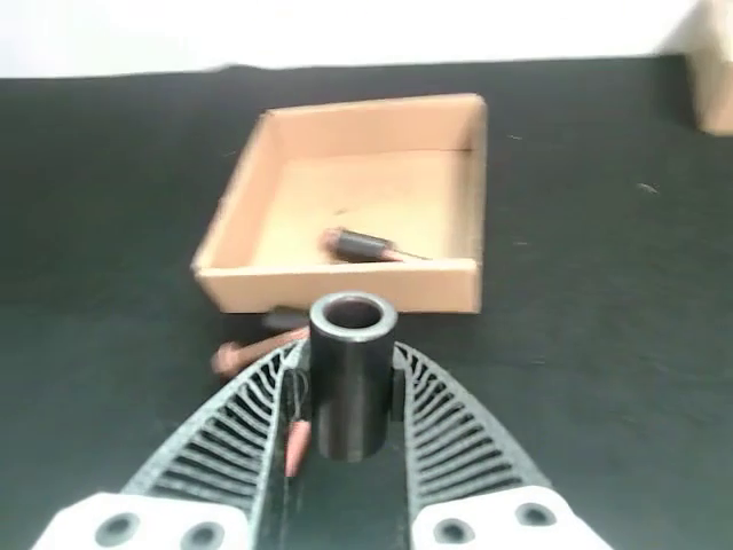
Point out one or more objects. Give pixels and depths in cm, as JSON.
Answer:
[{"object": "black sleeve", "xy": [352, 379], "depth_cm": 11.5}, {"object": "box", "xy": [458, 138], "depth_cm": 37.7}]

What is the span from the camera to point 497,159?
15.14 inches

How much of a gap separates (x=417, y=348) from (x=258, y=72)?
0.37 meters

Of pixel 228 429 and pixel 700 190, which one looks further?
pixel 700 190

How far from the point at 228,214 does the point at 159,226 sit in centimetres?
12.6

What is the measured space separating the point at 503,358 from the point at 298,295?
12.4 centimetres

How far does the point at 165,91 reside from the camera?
1.802 feet

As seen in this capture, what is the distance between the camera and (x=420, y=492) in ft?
0.28

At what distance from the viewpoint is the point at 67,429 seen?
314 millimetres

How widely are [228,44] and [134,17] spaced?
89mm

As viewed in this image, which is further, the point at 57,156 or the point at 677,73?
the point at 57,156

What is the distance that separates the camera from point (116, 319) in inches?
14.61

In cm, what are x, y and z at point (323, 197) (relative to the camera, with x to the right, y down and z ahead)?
(-2.8, -5.1, 38.3)

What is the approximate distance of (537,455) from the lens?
244 millimetres

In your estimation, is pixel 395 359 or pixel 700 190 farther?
pixel 700 190

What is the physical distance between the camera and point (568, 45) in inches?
16.26

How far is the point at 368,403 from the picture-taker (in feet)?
0.39

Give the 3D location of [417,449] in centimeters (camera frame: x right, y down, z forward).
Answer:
(1.0, 3.3, 9.4)
